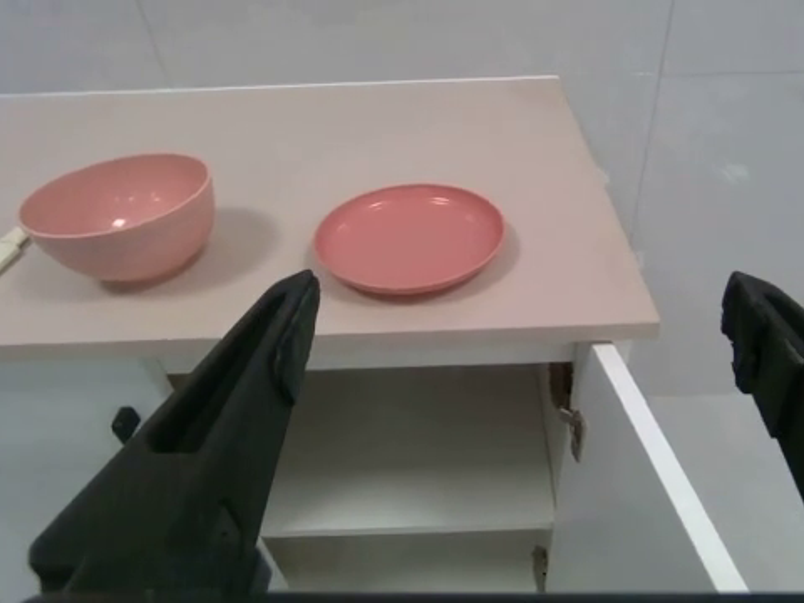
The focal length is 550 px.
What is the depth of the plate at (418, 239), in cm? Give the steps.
Real size ≈ 16.6 cm
Opposite edges: (315, 239), (503, 239)
Size in pixels = 503 - 315 = 188 px
Depth = focal length × real size / size in pixels = 550 × 16.6 / 188 = 48.6 cm
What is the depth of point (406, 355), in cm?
43.8
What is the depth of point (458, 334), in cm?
41.8
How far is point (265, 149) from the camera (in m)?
0.659
